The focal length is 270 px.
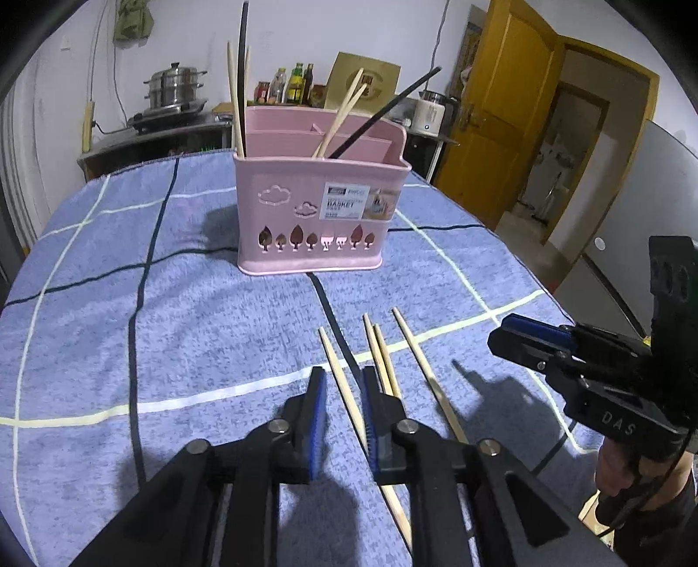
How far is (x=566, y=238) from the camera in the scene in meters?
2.153

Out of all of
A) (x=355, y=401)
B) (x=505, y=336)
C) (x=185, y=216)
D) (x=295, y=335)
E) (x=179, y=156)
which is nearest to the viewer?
(x=505, y=336)

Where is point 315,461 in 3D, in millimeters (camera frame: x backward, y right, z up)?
(-72, -9, -48)

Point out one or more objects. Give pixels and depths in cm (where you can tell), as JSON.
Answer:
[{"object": "steamer pot", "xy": [173, 88]}, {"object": "pink utensil basket", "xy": [305, 244], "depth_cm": 23.4}, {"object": "yellow door", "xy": [502, 121], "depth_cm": 115.7}, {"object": "blue checked cloth", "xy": [173, 327], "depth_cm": 17.7}]

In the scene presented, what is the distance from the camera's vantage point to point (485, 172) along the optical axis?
144.3 centimetres

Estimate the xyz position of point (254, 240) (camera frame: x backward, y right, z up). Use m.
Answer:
(-0.217, -0.079, 0.056)

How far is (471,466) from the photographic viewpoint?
0.062 meters

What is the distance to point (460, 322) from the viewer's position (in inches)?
9.54

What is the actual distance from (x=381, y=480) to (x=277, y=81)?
1.611 m

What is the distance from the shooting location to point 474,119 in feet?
3.671

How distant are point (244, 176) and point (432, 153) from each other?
4.638 feet

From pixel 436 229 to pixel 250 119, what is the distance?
0.931 ft

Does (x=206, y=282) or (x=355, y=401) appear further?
(x=206, y=282)

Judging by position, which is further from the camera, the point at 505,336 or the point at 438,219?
the point at 438,219

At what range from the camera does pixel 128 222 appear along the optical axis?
0.835 feet

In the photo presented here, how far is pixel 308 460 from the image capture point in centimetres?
6.9

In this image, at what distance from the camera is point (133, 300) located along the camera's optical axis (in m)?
0.182

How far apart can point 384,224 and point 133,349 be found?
0.241 m
